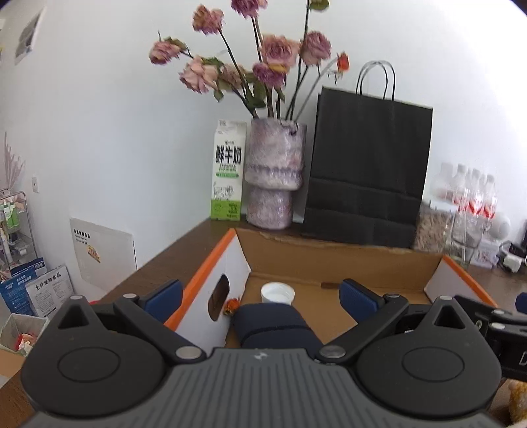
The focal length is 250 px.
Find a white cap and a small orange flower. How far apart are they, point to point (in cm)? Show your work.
White cap: at (277, 293), depth ≈ 29.5 cm
Small orange flower: at (231, 305), depth ≈ 24.3 cm
Offset in the image plane ≈ 5.1 cm
Depth offset = 29.5 - 24.3 = 5.2 cm
Straight-line distance = √(offset in the image plane² + depth offset²) = √(5.1² + 5.2²) = 7.3 cm
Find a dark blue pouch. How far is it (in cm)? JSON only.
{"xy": [273, 326], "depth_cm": 20.5}
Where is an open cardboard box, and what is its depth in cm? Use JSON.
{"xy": [329, 257], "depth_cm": 33.3}
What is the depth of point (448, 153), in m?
0.504
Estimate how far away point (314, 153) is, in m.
0.491
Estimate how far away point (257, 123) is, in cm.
49.5
